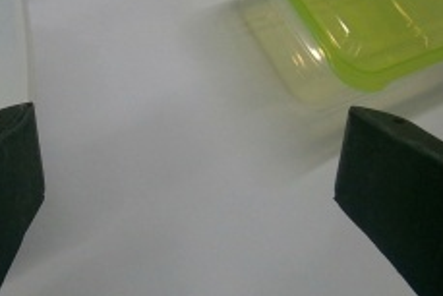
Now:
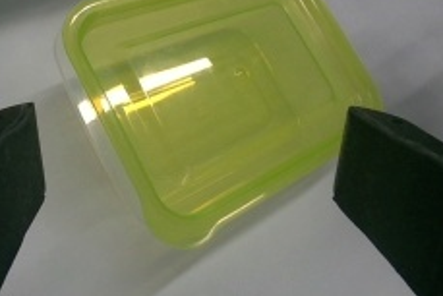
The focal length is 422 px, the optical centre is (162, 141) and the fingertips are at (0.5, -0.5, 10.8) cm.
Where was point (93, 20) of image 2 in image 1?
out of view
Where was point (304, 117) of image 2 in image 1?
[437, 21]
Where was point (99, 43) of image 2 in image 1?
out of view
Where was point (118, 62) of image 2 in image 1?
out of view
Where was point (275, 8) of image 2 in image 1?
out of view
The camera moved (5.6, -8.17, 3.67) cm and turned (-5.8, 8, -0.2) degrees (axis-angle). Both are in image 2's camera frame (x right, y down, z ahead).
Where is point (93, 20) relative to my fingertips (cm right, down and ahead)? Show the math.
Match in image 1: out of view, so can't triangulate
Depth: about 18.1 cm
Right of the camera = (x - centre x) * depth / focal length = (93 - 162) * 18.1 / 422 = -3.0 cm
Down from the camera = (y - centre y) * depth / focal length = (20 - 141) * 18.1 / 422 = -5.2 cm
Offset = (right, down, depth) - fingertips = (-3.0, -5.2, 18.1) - (0.5, -0.5, 10.8) = (-3.5, -4.7, 7.3) cm
Between the fingers? no
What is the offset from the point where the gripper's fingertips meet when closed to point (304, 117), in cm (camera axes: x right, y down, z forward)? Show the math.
Match in image 1: (437, 21)
Lens distortion: small
With the camera's turn undone = (437, 21) rotated by (5.8, -8, 0.2) degrees = (367, -15)
Parallax in y = -15 - 117 = -132 px
Pixels from centre = -15 - 141 = -156 px
Depth = (focal length * move down - pixels from centre * move ahead) / parallax = (422 * (-8.17) - (-156) * 3.67) / (-132) = (-3447.74 - (-572.52)) / (-132) = -2875.22 / (-132) = 21.8 cm
Right of the camera = (x - centre x) * depth / focal length = (304 - 162) * 21.8 / 422 = 7.3 cm
Down from the camera = (y - centre y) * depth / focal length = (117 - 141) * 21.8 / 422 = -1.2 cm
Offset = (right, down, depth) - fingertips = (7.3, -1.2, 21.8) - (0.5, -0.5, 10.8) = (6.8, -0.7, 11.0) cm
Between the fingers? no
